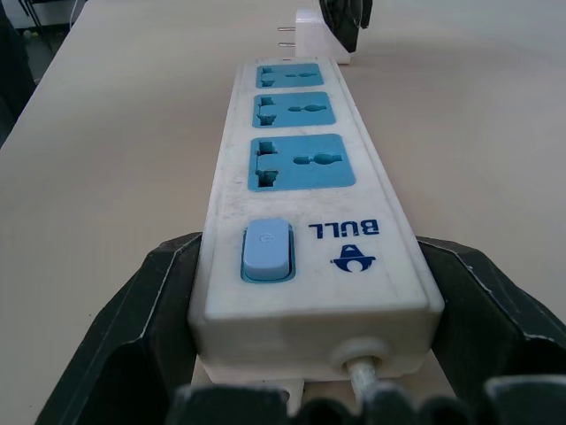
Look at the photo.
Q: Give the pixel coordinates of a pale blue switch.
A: (266,250)
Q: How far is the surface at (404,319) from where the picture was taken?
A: 71 mm
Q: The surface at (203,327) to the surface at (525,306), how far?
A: 60 mm
